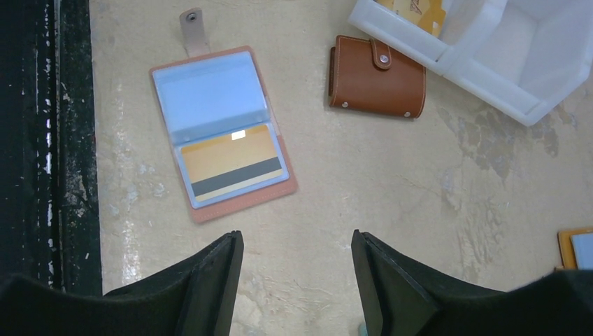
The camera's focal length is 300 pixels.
(1) Would making a life-size cutout of the card holder @ 225,136 as large as the yellow credit card @ 231,161 really is require scaling it up?
Solution: No
(2) Is it a mistake to try to cover the card holder @ 225,136 with a cloth cut exactly to the outline of the yellow credit card @ 231,161?
Solution: Yes
